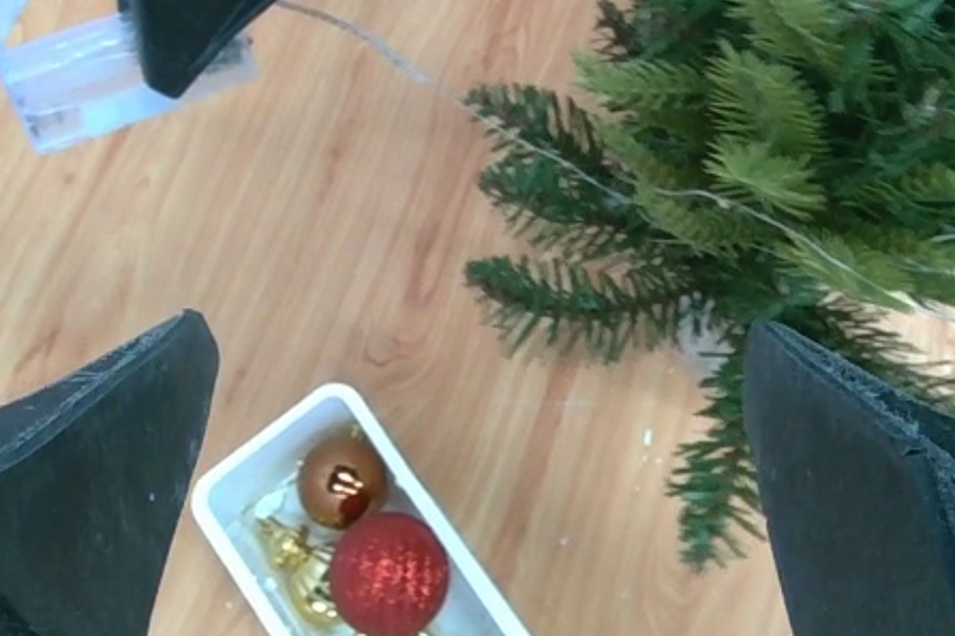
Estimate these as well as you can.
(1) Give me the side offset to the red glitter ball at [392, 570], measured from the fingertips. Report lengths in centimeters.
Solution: It comes to 3.9 cm to the left.
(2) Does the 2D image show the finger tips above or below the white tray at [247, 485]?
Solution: The finger tips appear above the white tray at [247, 485] in the 2D image.
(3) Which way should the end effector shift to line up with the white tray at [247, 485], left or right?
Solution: For the white tray at [247, 485], it's left.
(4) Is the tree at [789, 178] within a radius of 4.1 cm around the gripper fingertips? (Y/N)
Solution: N.
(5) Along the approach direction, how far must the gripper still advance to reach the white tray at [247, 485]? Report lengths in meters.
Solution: 0.117 m from the fingertips.
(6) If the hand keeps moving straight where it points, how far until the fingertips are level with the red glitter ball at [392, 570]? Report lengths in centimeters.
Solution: 6.4 cm or so.
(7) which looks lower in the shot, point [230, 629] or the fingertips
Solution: Point [230, 629] is lower in the shot.
